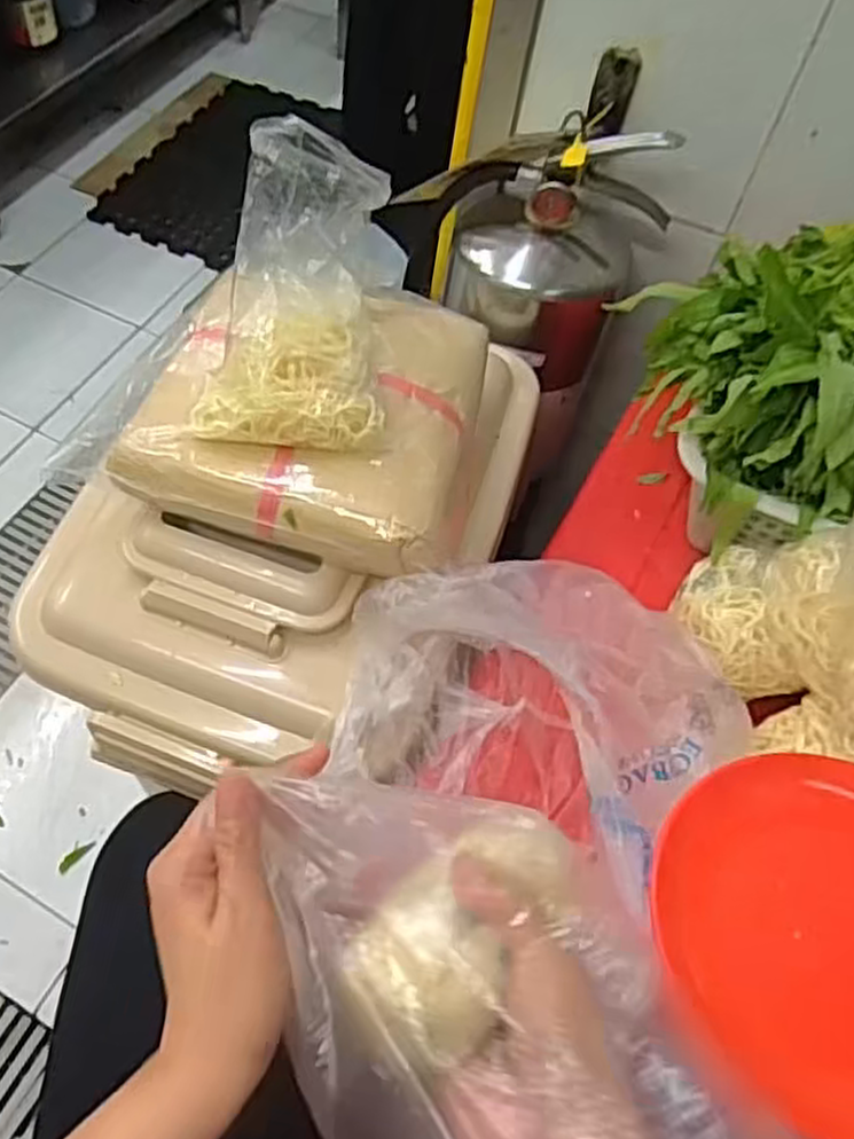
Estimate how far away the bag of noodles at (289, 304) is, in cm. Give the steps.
Endpoints: (295, 116), (225, 443)
Real size ≈ 21.6 cm
Size in pixels = sqrt((295 - 225)^2 + (443 - 116)^2) = 334 px
Focal length ≈ 880 px
Distance = focal length * real size / size in pixels = 880 * 21.6 / 334 = 56.9 cm
